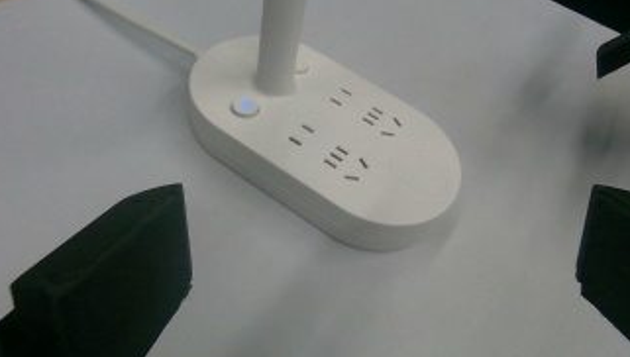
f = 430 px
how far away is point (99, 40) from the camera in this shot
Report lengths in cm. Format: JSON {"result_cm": 30.4}
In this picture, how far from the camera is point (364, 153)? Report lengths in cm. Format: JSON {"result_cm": 24.4}
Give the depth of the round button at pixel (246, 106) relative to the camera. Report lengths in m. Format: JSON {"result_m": 0.246}
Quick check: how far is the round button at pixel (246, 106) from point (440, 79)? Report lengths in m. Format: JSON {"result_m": 0.181}
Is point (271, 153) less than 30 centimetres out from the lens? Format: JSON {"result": true}
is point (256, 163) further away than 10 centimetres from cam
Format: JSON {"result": true}
